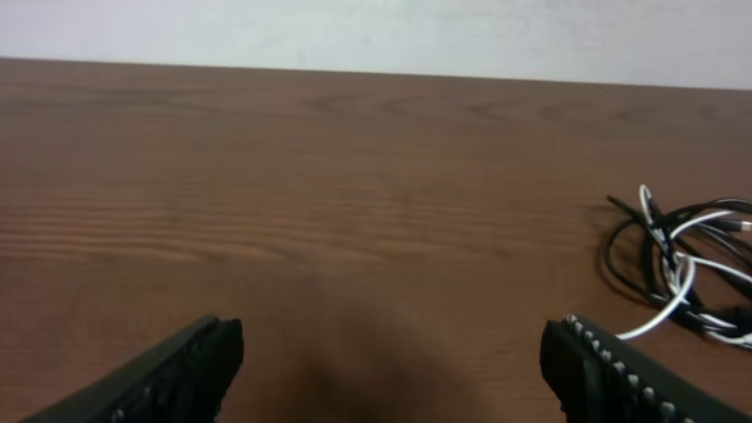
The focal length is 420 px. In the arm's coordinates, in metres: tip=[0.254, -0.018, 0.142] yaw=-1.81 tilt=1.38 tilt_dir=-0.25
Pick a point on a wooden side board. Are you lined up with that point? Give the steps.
Wooden side board: pixel (369, 212)
Going straight down, the gripper lands: below the image
Error right in the image ≈ -0.008 m
Error up in the image ≈ 0.217 m
Image right, in the arm's axes = (cos(yaw), sin(yaw)) = (cos(-1.81), sin(-1.81)) = (-0.237, -0.972)
Image up, in the arm's axes = (-sin(yaw), cos(yaw)) = (0.972, -0.237)
Move = error right × image right + error up × image up = -0.008 × (-0.237, -0.972) + 0.217 × (0.972, -0.237) = (0.213, -0.044) m
New position = tip + move = (0.254, -0.018) + (0.213, -0.044) = (0.467, -0.062) m
Length of the move = √(0.213² + (-0.044)²) = 0.217 m
Lined up (within 0.02 m)? 0.217 ≥ 0.02, so no
